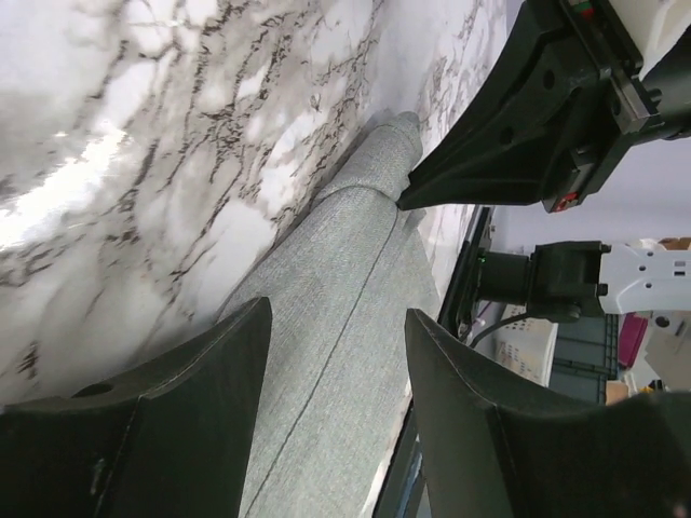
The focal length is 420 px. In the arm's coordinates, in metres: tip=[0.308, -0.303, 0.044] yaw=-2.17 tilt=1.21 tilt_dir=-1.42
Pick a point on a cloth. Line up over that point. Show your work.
Cloth: at (341, 281)
Going straight down, the gripper lands at: (275, 308)
Offset right in the picture: about 0.049 m
Offset up in the picture: about 0.002 m
Picture right, in the arm's axes = (cos(yaw), sin(yaw)) = (cos(-2.17), sin(-2.17)) = (-0.564, -0.826)
Picture up, in the arm's axes = (-sin(yaw), cos(yaw)) = (0.826, -0.564)
Move = offset right * picture right + offset up * picture up = 0.049 * (-0.564, -0.826) + 0.002 * (0.826, -0.564) = (-0.026, -0.042) m
Goal = tip + move = (0.308, -0.303) + (-0.026, -0.042) = (0.282, -0.345) m
Distance to move = sqrt((-0.026)^2 + (-0.042)^2) = 0.049 m
Lined up before the move (within 0.02 m)? 0.049 >= 0.02, so no
